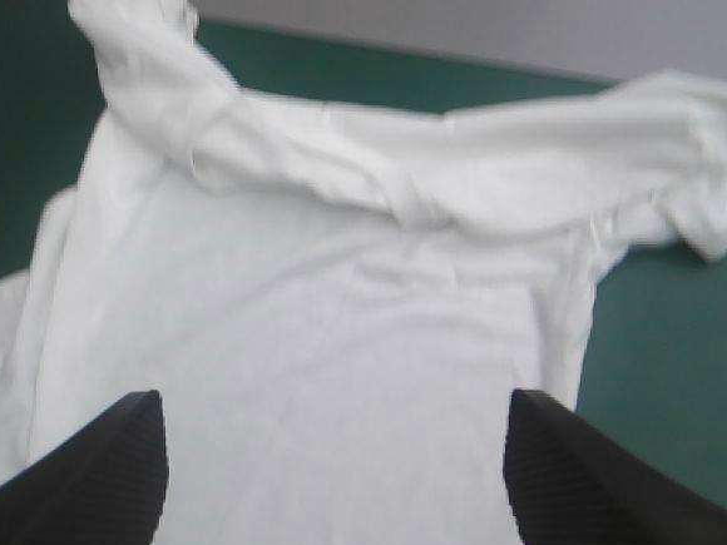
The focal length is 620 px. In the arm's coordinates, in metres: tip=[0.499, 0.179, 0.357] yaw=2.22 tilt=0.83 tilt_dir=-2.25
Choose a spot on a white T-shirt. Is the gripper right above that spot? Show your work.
White T-shirt: pixel (335, 282)
Spot straight below the gripper: (441, 521)
Gap right in the image ~ -0.062 m
Gap up in the image ~ 0.152 m
Image right, in the arm's axes = (cos(yaw), sin(yaw)) = (cos(2.22), sin(2.22)) = (-0.605, 0.797)
Image up, in the arm's axes = (-sin(yaw), cos(yaw)) = (-0.797, -0.605)
Move = gap right * image right + gap up * image up = -0.062 * (-0.605, 0.797) + 0.152 * (-0.797, -0.605) = (-0.084, -0.141) m
Target = tip + move = (0.499, 0.179) + (-0.084, -0.141) = (0.415, 0.038) m
Length of the move = sqrt((-0.084)**2 + (-0.141)**2) = 0.164 m
Lined up (within 0.02 m)? 0.164 >= 0.02, so no
